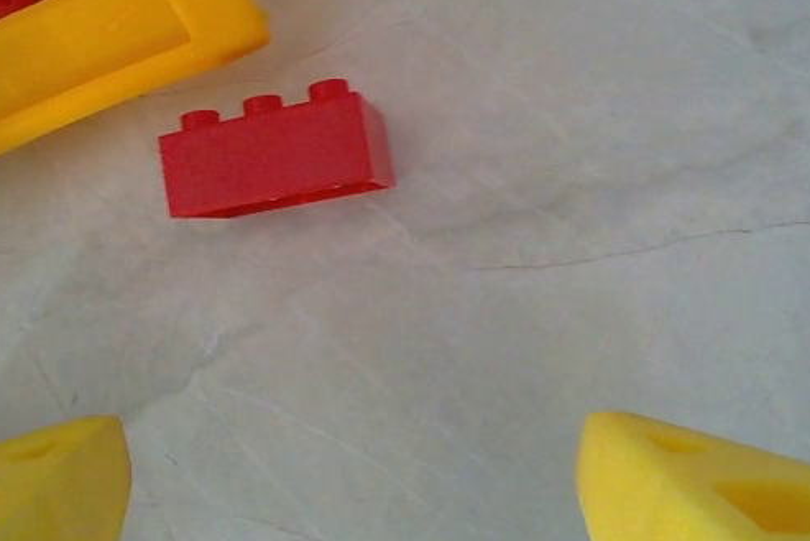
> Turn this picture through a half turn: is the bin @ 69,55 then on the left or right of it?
right
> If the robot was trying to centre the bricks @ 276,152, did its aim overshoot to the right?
yes
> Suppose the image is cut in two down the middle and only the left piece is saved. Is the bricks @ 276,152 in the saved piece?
yes
